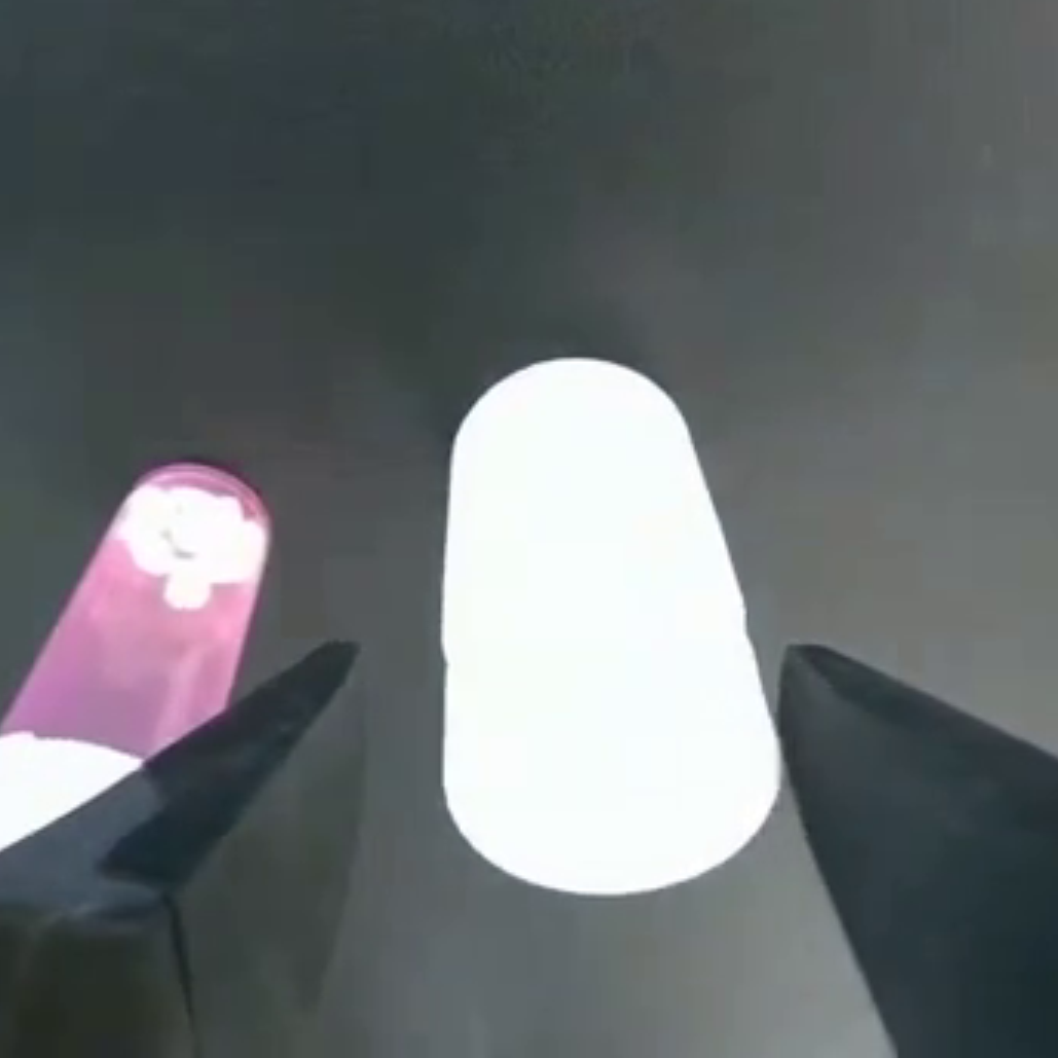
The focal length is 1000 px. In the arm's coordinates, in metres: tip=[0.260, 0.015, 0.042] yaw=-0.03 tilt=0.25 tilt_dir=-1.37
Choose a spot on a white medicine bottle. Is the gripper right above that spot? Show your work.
White medicine bottle: pixel (593, 658)
Spot straight below the gripper: (579, 685)
Gap right in the picture: about 0.000 m
Gap up in the picture: about 0.014 m
Picture right, in the arm's axes = (cos(yaw), sin(yaw)) = (cos(-0.03), sin(-0.03)) = (1.000, -0.030)
Picture up, in the arm's axes = (-sin(yaw), cos(yaw)) = (0.030, 1.000)
Move = gap right * picture right + gap up * picture up = 0.000 * (1.000, -0.030) + 0.014 * (0.030, 1.000) = (0.000, 0.014) m
Goal = tip + move = (0.260, 0.015) + (0.000, 0.014) = (0.260, 0.029) m
Length of the move = sqrt(0.000^2 + 0.014^2) = 0.014 m
Lined up (within 0.02 m)? 0.014 < 0.02, so yes
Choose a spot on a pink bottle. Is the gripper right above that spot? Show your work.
Pink bottle: pixel (137, 643)
Spot straight below the gripper: (579, 685)
Gap right in the picture: about -0.052 m
Gap up in the picture: about -0.004 m
Picture right, in the arm's axes = (cos(yaw), sin(yaw)) = (cos(-0.03), sin(-0.03)) = (1.000, -0.030)
Picture up, in the arm's axes = (-sin(yaw), cos(yaw)) = (0.030, 1.000)
Move = gap right * picture right + gap up * picture up = -0.052 * (1.000, -0.030) + (-0.004) * (0.030, 1.000) = (-0.052, -0.002) m
Goal = tip + move = (0.260, 0.015) + (-0.052, -0.002) = (0.208, 0.013) m
Length of the move = sqrt((-0.052)^2 + (-0.002)^2) = 0.052 m
Lined up (within 0.02 m)? 0.052 >= 0.02, so no
